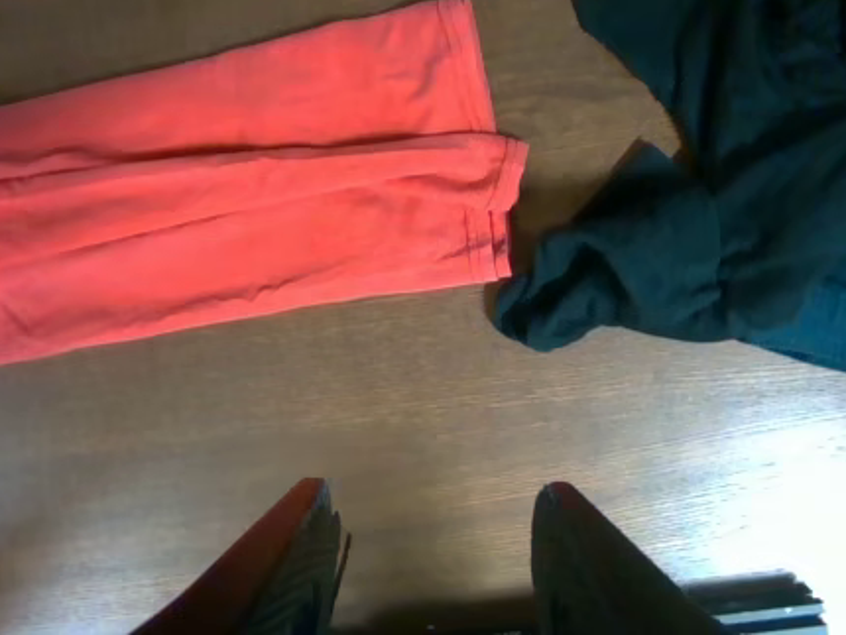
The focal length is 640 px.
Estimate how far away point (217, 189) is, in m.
0.401
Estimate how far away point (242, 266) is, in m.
0.413
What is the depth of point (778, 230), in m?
0.341
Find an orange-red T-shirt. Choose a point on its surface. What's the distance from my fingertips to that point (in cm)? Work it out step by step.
Where the fingertips would meet: at (429, 514), depth ~ 9.5 cm
Orange-red T-shirt: at (276, 175), depth ~ 39.6 cm
Forward = object depth - fingertip depth = 39.6 - 9.5 = 30.1 cm
Right of the fingertips ~ -9.6 cm
Down from the fingertips ~ -9.9 cm
Straight-line distance = sqrt(forward**2 + right**2 + down**2) = sqrt(30.1**2 + (-9.6)**2 + (-9.9)**2) = 33.1 cm
